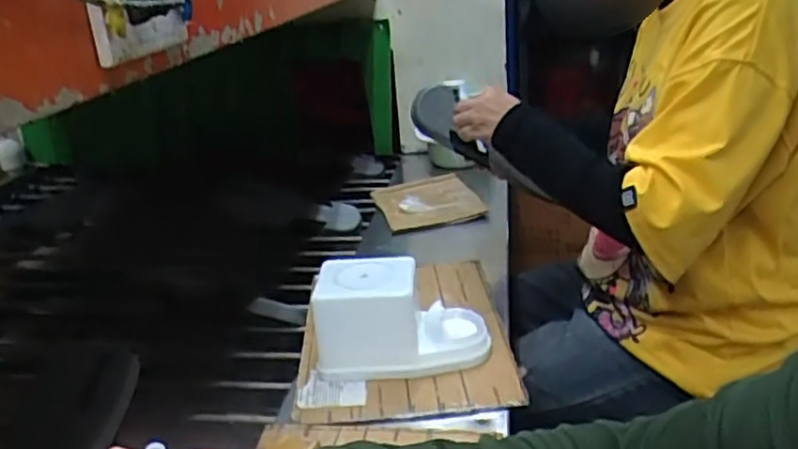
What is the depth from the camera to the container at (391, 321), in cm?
77.8
